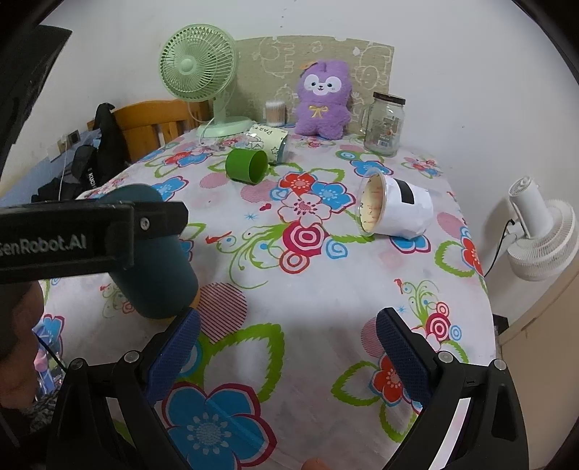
<question>What's the distance between the white paper cup at (396, 210) and pixel (324, 146)? [cm] Number only.</question>
<answer>31.7</answer>
<question>What's the distance from my viewpoint to the white paper cup at (396, 210)? [cm] Number only.</question>
<answer>20.0</answer>
<question>Pixel (332, 149) or pixel (345, 418), which one's closer?</question>
<answer>pixel (345, 418)</answer>
<question>For pixel (156, 305) and pixel (324, 146), which is farther from the camera?</question>
<answer>pixel (324, 146)</answer>
